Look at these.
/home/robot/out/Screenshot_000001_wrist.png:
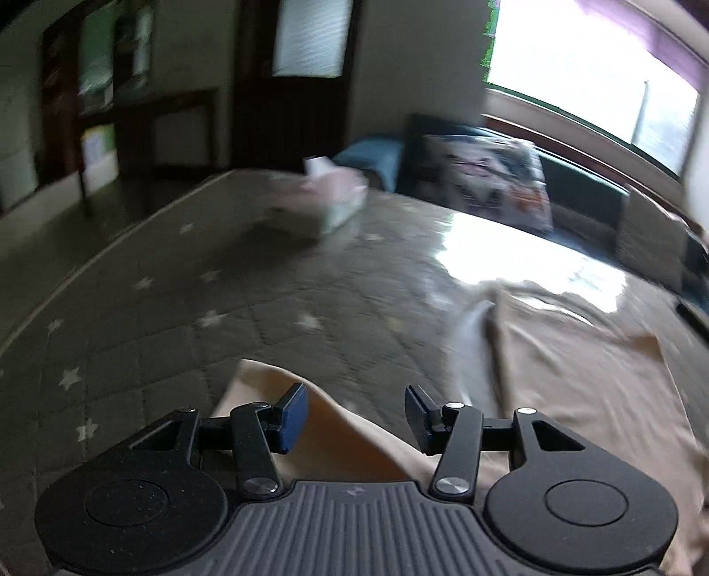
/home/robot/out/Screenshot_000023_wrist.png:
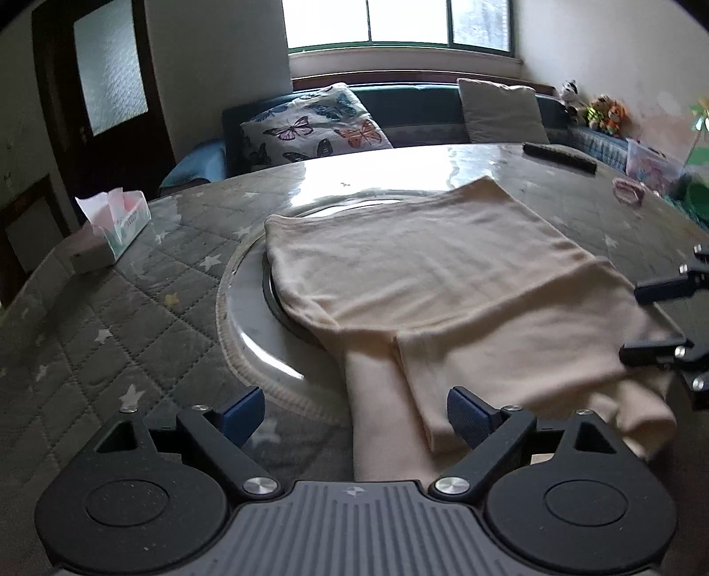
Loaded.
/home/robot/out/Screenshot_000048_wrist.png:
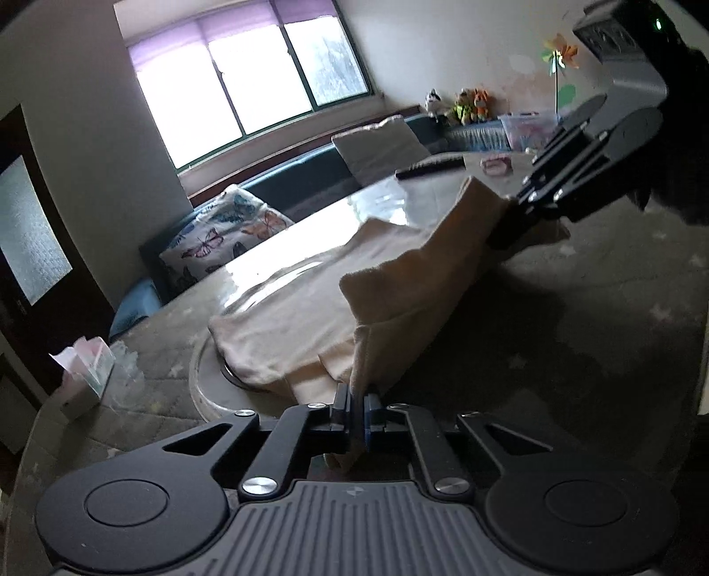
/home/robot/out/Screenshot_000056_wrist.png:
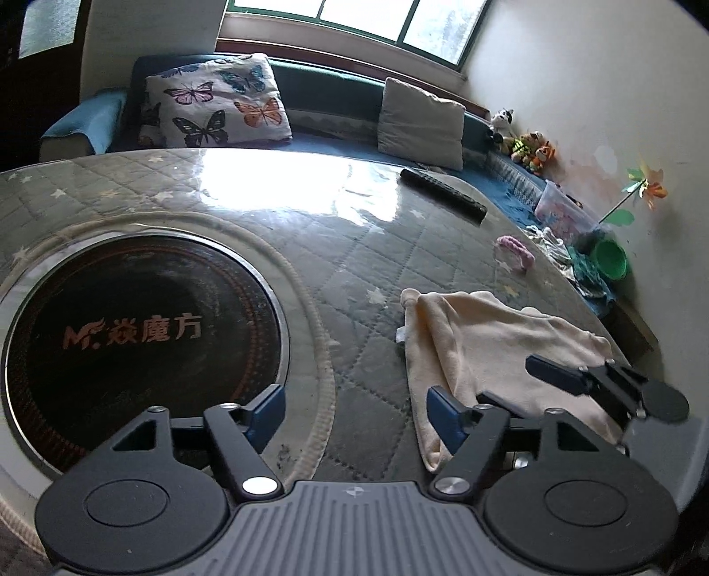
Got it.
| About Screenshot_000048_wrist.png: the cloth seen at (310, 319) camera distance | 34.1 cm |
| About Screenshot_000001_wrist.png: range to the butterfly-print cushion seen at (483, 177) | 134.6 cm |
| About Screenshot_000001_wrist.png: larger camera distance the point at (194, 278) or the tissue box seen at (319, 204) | the tissue box seen at (319, 204) |
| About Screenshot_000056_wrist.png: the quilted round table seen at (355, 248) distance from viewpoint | 34.2 cm |
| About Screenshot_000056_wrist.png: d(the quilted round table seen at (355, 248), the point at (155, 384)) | 23.5 cm |
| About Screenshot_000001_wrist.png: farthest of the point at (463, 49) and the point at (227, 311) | the point at (463, 49) |
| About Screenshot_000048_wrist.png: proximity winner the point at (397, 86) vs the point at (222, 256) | the point at (222, 256) |
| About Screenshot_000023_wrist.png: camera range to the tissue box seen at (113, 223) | 32.7 cm |
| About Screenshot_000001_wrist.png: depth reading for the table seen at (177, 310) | 27.8 cm |
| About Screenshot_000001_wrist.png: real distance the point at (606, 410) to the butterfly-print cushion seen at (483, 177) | 135.0 cm |
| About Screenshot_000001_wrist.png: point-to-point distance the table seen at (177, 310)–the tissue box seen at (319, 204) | 19.9 cm |
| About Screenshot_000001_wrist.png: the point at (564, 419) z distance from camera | 23.8 cm |
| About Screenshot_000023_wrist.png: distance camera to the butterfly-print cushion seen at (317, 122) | 137.0 cm |
